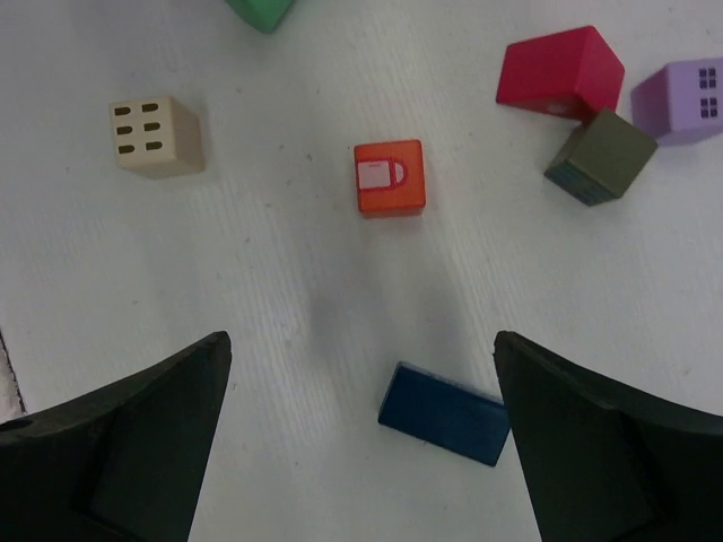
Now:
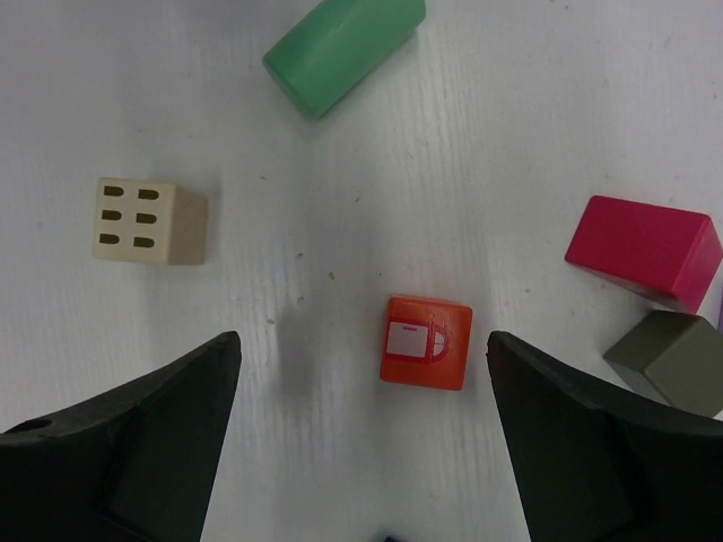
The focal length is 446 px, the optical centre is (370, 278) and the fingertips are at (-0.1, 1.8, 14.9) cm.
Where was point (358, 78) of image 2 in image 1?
out of view
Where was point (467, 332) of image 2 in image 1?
[420, 159]
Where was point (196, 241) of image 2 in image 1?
[195, 148]
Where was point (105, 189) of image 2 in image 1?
[115, 110]
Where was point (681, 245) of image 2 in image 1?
[576, 54]
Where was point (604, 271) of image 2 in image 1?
[527, 98]
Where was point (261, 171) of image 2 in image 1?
[236, 86]
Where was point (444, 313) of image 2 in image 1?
[399, 148]
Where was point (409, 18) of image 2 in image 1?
out of view
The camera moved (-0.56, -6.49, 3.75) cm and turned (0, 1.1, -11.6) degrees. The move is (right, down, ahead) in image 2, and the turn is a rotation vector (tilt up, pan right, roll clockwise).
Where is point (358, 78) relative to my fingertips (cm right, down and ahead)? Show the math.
Match in image 1: out of view, so can't triangulate
Depth: about 17.0 cm
Right of the camera = (x - centre x) * depth / focal length = (358 - 370) * 17.0 / 446 = -0.5 cm
Down from the camera = (y - centre y) * depth / focal length = (78 - 278) * 17.0 / 446 = -7.6 cm
Offset = (right, down, depth) - fingertips = (-0.5, -7.6, 17.0) - (-0.1, 1.8, 14.9) = (-0.4, -9.4, 2.1) cm
Between the fingers? no
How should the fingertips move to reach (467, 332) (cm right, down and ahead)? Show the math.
Match in image 1: (420, 159)
Lens distortion: small
Without the rotation = (420, 159) rotated by (0, -1.1, 11.6) degrees = (434, 171)
Shift in y = 171 - 332 = -161 px
Pixels from centre = 171 - 278 = -107 px
Depth = (focal length * move down - pixels from centre * move ahead) / shift = (446 * (-6.49) - (-107) * 3.75) / (-161) = (-2894.54 - (-401.25)) / (-161) = -2493.29 / (-161) = 15.5 cm
Right of the camera = (x - centre x) * depth / focal length = (467 - 370) * 15.5 / 446 = 3.4 cm
Down from the camera = (y - centre y) * depth / focal length = (332 - 278) * 15.5 / 446 = 1.9 cm
Offset = (right, down, depth) - fingertips = (3.4, 1.9, 15.5) - (-0.1, 1.8, 14.9) = (3.5, 0.1, 0.6) cm
Between the fingers? maybe
